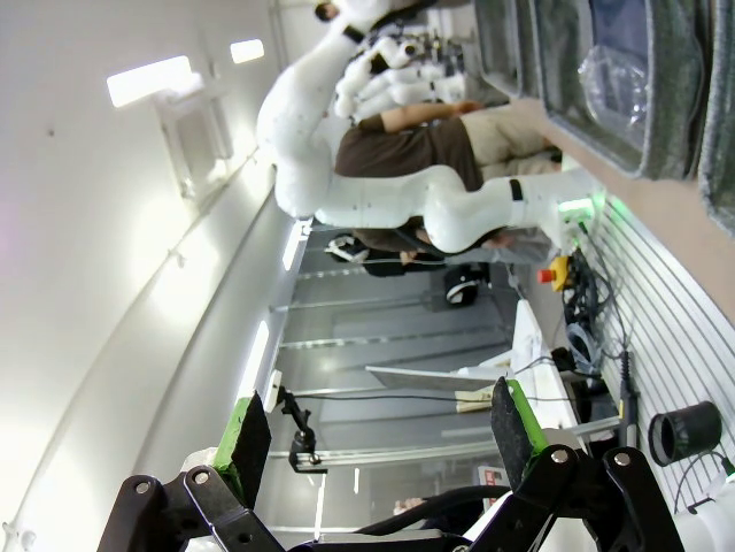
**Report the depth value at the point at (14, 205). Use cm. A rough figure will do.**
Around 133 centimeters.

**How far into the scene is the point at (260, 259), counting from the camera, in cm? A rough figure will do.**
It's about 388 centimeters away.

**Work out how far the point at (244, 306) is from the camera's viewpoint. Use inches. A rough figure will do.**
It's roughly 137 inches from the lens.

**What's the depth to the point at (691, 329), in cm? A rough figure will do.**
Around 52 centimeters.

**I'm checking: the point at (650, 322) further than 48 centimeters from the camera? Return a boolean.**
True

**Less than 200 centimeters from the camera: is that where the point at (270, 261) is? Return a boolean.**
False

